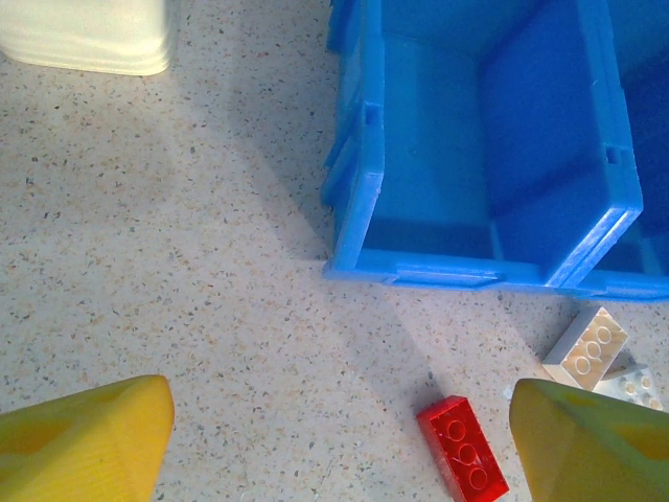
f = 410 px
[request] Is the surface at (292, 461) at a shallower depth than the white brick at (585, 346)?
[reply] Yep
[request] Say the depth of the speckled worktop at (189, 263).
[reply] 26.9 cm
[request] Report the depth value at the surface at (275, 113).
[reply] 31.0 cm
